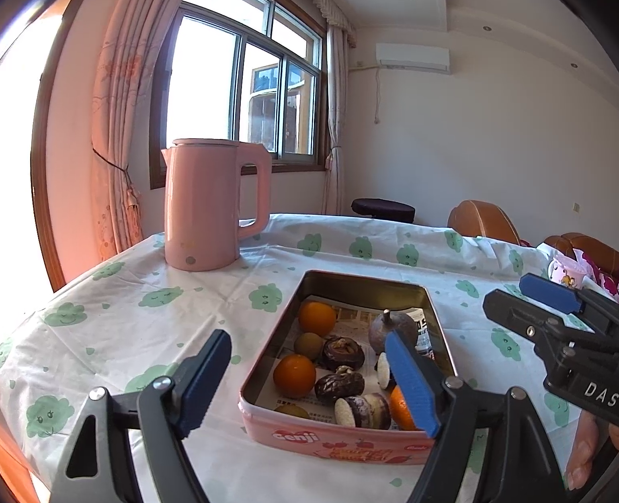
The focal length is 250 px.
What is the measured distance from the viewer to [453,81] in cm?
177.3

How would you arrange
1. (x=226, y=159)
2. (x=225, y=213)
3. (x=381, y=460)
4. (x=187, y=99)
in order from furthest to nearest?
(x=187, y=99)
(x=225, y=213)
(x=226, y=159)
(x=381, y=460)

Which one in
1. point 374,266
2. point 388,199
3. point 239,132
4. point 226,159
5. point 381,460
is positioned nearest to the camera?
point 381,460

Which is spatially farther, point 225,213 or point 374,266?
point 374,266

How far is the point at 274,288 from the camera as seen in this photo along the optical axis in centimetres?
34.1

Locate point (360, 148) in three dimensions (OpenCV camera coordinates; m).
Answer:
(0.547, -1.117, 2.461)

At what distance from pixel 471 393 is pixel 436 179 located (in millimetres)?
2619

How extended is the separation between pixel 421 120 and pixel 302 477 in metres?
2.751

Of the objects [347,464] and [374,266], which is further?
[374,266]

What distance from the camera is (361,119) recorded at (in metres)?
2.359

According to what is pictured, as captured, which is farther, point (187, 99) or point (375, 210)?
point (375, 210)

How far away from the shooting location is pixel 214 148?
0.332 metres

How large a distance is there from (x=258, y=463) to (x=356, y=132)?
9.110 ft

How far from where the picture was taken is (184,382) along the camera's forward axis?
68mm

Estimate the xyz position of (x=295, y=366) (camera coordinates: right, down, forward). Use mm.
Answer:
(-10, 85, 168)

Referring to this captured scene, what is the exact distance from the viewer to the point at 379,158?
2.411 meters

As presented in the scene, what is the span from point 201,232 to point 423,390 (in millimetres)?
372

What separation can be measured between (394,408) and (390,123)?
105.71 inches

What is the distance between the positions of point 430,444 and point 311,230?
0.414 meters

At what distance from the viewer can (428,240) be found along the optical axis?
0.458m

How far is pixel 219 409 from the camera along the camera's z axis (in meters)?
0.152

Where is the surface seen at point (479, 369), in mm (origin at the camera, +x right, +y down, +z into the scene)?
(181, 121, 191)

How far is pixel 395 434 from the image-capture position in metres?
0.101
